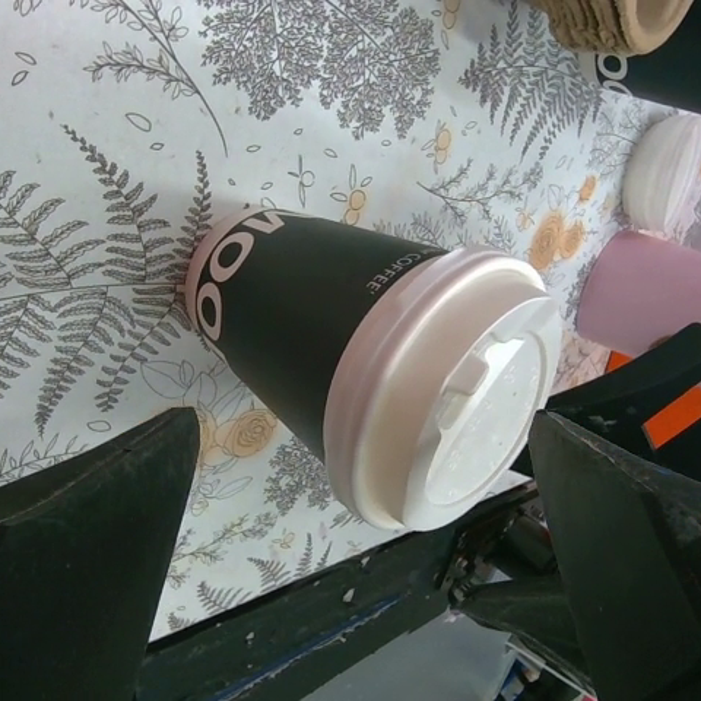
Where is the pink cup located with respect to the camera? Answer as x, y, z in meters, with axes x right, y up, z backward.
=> (0.226, 0.056, -0.456)
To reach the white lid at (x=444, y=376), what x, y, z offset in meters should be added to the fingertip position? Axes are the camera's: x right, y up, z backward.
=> (0.019, 0.013, 0.017)
